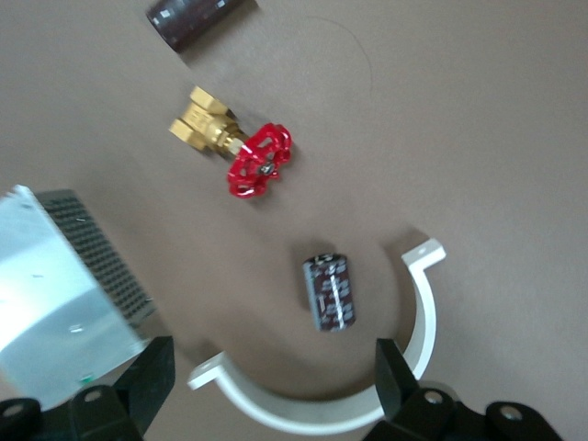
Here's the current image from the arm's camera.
For 'the gripper does not have the dark brown cylinder at 193,18 on its ___ side' to be accurate in the camera view, which word goes in the blank, right or left? -> right
Which way, left or right in the image, would the dark brown cylinder at 193,18 be shoved if the small dark electrolytic capacitor at 329,291 were pushed straight into it? -> left
If the camera were pointing due north, would the white clamp at 422,344 be east or west of the small dark electrolytic capacitor at 329,291? -> east
Which way must the camera pan, left or right, for the white clamp at 422,344 to arrive at the middle of the frame? -> right
